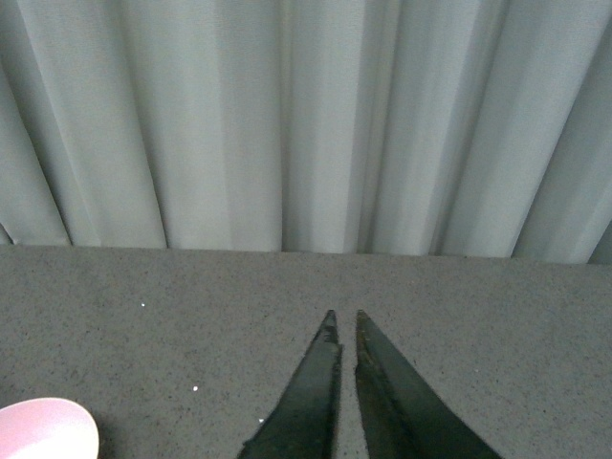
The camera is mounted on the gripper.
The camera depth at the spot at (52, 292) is four hundred ninety-seven millimetres.
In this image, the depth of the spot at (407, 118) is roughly five hundred one millimetres.
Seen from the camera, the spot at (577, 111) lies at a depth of five hundred eighteen millimetres.
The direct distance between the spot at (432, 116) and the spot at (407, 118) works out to thirty-four millimetres.
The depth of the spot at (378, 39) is four hundred forty-two millimetres.
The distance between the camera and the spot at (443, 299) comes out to five hundred seven millimetres.
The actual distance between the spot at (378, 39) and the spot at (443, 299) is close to three hundred thirty-six millimetres.
